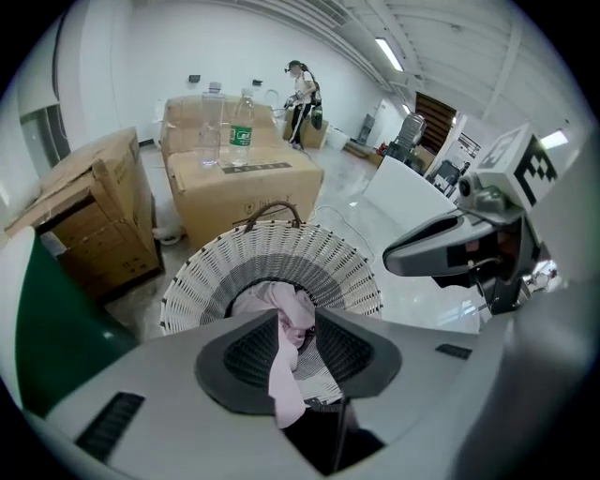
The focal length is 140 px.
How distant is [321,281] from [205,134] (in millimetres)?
575

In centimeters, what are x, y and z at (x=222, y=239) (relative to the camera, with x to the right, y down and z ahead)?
(-14.6, -0.1, 26.4)

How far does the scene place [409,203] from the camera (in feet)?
3.961

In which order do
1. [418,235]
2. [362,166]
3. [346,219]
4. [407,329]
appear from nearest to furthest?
[407,329]
[418,235]
[346,219]
[362,166]

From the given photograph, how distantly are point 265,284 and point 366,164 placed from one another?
3510mm

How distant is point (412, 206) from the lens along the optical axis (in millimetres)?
1193

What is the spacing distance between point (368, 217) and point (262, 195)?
3.912 feet

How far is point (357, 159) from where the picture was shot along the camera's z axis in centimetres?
296.3

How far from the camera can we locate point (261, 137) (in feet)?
1.952

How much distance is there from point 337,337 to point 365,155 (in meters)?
4.293

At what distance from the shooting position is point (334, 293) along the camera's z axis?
44.3cm

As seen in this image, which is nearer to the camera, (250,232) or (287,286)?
(250,232)

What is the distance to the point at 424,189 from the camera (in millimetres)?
1054

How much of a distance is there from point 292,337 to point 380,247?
97.1 centimetres

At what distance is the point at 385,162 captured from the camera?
1.268 m

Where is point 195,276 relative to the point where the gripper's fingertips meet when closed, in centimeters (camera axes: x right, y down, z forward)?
(-19.8, 1.5, 12.0)

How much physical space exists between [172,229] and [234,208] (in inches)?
20.30

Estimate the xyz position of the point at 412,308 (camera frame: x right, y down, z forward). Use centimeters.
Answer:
(76.0, 44.9, 70.9)

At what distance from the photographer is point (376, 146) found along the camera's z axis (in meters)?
3.656

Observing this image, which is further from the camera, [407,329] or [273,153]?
[273,153]

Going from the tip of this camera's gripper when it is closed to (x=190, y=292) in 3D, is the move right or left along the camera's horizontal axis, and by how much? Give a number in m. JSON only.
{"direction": "left", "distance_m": 0.208}

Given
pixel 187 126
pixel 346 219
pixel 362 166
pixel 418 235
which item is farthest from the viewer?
pixel 362 166

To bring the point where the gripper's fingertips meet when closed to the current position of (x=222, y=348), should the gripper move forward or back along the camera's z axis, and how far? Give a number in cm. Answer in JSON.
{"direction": "back", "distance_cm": 5.7}

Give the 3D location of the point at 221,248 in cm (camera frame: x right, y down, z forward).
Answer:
(-15.4, 1.9, 27.4)

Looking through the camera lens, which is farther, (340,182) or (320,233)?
(340,182)

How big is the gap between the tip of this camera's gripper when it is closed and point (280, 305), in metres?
0.412

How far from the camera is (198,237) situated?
14.28 inches
